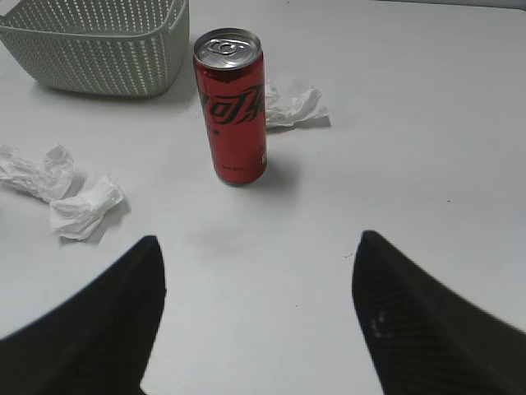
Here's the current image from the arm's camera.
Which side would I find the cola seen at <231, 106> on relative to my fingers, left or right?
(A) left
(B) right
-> A
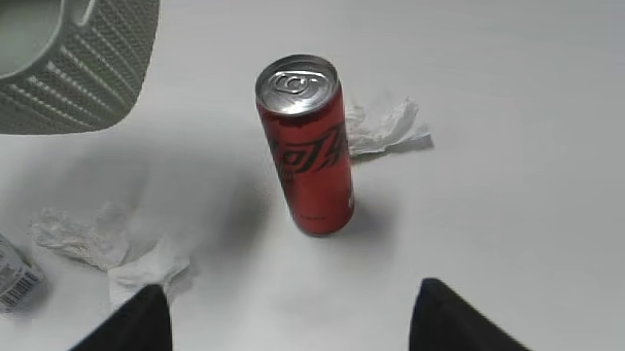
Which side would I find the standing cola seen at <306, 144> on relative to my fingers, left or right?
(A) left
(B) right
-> B
